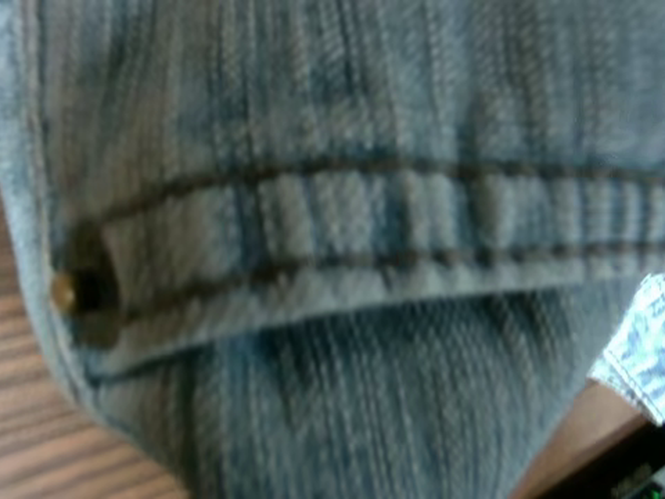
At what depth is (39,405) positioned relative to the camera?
0.10 meters

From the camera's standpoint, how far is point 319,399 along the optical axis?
6.4cm

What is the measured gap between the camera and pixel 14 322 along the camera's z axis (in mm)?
89

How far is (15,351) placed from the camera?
0.09 m

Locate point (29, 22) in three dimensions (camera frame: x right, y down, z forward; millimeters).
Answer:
(-49, -37, 70)

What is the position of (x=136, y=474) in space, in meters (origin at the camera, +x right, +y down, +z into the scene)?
(-0.054, 0.062, 0.120)

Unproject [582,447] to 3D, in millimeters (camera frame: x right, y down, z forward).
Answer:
(165, 130, 302)

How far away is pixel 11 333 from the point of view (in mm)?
90

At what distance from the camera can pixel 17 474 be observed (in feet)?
0.34

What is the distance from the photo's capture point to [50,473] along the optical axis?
0.11m

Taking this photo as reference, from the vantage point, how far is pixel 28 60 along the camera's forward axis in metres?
0.07

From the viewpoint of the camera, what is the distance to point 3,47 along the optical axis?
0.229 ft
